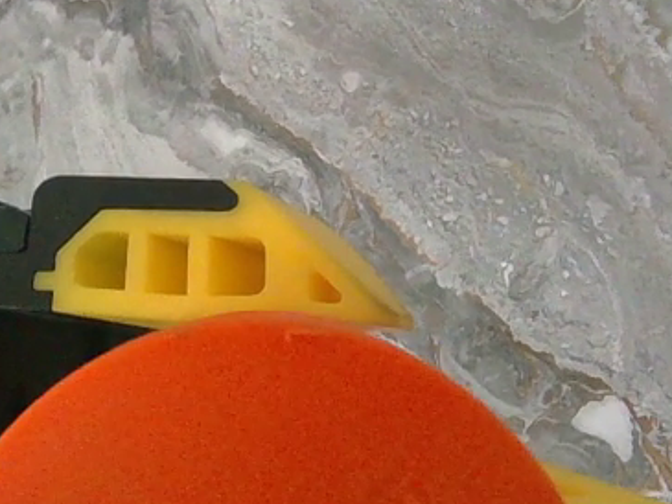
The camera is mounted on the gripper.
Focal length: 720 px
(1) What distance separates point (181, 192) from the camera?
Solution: Its depth is about 12.8 cm.
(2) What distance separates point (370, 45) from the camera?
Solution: Its depth is about 33.2 cm.
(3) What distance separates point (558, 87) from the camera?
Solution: Its depth is about 28.2 cm.
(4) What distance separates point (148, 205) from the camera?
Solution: Its depth is about 12.8 cm.
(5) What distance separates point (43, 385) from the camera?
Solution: Its depth is about 15.0 cm.
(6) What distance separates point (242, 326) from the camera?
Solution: Its depth is about 6.1 cm.
